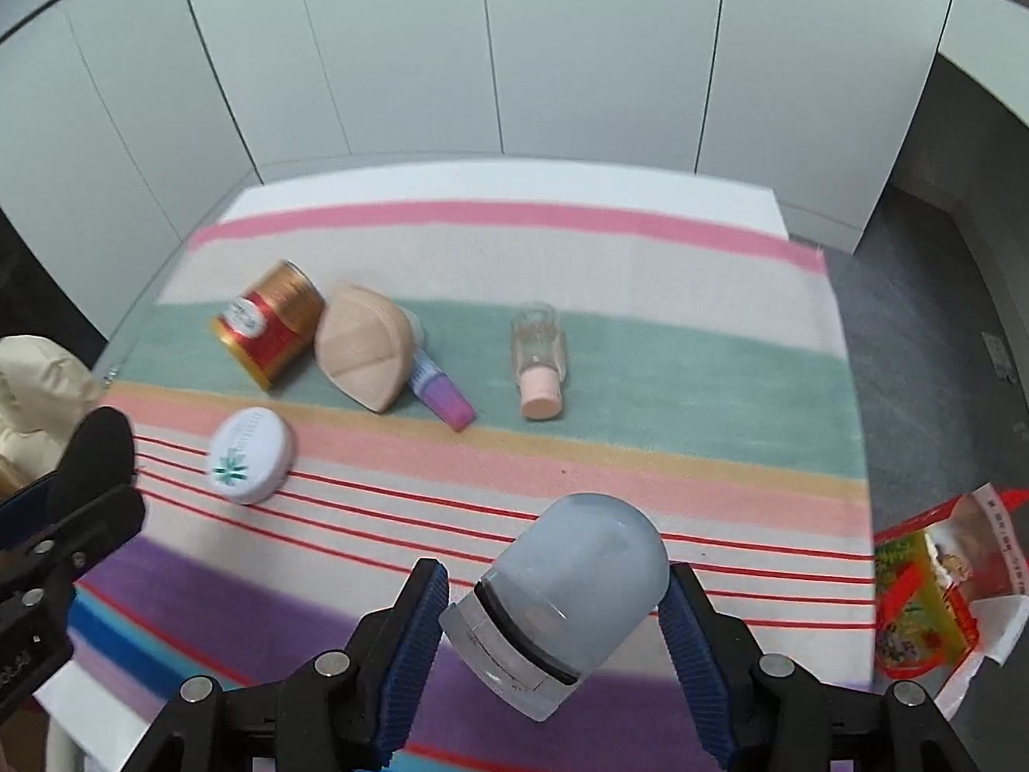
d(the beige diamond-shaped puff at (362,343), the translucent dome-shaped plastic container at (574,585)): 18.2 cm.
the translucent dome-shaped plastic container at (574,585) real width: 3.5 cm.
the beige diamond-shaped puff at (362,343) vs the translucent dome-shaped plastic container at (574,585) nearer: The translucent dome-shaped plastic container.
